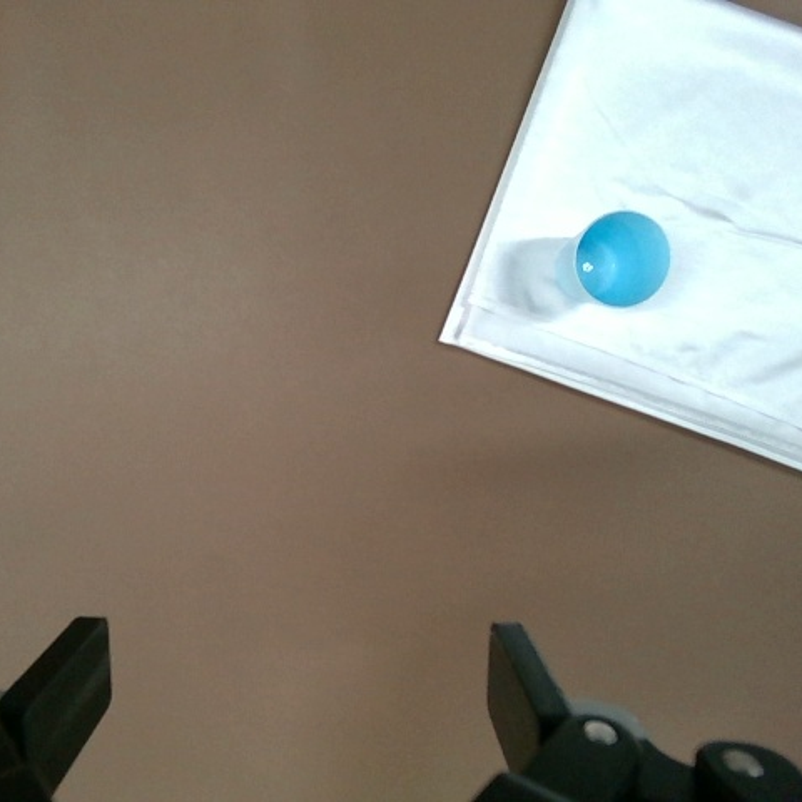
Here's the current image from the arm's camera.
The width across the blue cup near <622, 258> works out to 7.2 cm.
